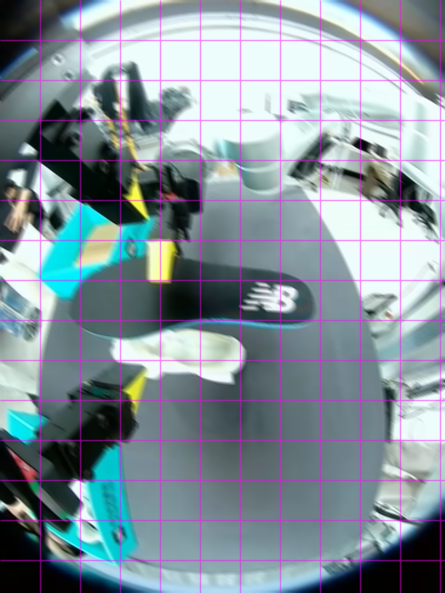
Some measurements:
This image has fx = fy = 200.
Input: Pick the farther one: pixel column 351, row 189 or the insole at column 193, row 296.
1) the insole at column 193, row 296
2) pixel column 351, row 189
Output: 2
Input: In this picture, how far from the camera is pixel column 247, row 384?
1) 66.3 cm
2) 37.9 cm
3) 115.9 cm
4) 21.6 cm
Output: 2
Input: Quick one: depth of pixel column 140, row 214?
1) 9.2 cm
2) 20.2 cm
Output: 1
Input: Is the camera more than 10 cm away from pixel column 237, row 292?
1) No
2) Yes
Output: 2
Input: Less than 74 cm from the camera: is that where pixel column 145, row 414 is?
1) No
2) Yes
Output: 2
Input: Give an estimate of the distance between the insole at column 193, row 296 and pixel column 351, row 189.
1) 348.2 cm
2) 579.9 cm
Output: 1
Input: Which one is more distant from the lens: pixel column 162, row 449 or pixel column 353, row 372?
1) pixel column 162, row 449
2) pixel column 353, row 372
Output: 2
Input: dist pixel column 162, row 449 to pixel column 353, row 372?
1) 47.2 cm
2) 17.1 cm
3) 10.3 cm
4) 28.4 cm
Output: 1
